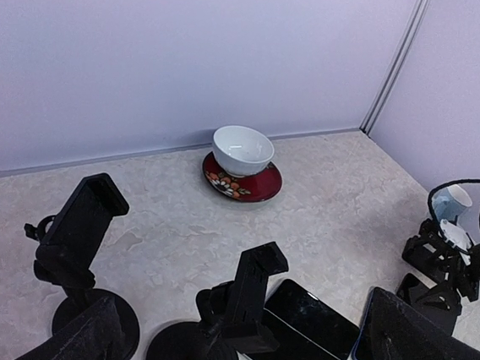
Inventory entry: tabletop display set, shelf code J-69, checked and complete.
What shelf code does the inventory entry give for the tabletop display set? The shelf code is J-69.
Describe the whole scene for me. A pale, marbled tabletop stands against light lavender-grey panels, with a white bowl resting on a dark red floral plate near the back. Black stand-like objects with round bases are at the front left and centre, next to a flat dark device that looks like a phone. On the right there is black mechanical equipment with a cable, and a light blue cup behind it.
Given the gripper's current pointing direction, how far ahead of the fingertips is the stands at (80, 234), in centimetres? 6.9 centimeters
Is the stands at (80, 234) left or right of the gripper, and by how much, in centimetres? Left: 10.2 centimeters
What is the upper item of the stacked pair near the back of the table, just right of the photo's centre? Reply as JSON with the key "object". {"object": "white bowl"}
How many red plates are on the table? One red plate.
